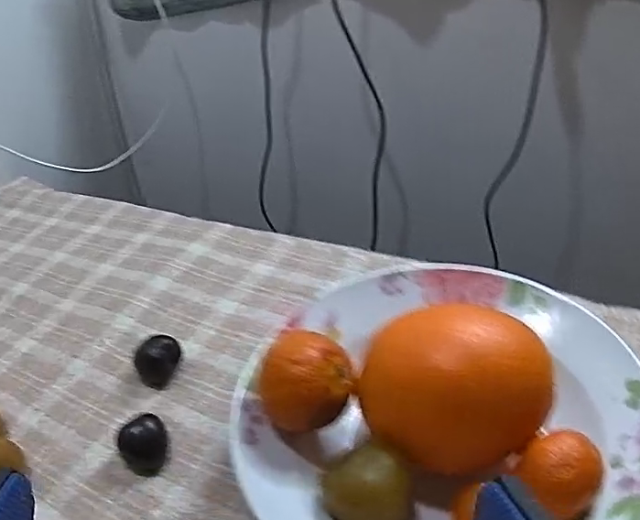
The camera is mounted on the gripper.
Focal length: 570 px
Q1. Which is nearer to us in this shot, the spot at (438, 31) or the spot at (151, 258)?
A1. The spot at (151, 258).

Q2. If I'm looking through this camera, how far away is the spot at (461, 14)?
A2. Roughly 0.413 metres.

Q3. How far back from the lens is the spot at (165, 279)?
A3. Roughly 0.335 metres.

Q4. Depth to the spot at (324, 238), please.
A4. Roughly 0.600 metres.

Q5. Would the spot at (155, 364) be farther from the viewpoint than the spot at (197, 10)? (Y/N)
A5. N.

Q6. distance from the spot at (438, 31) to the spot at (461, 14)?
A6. Roughly 0.026 metres.

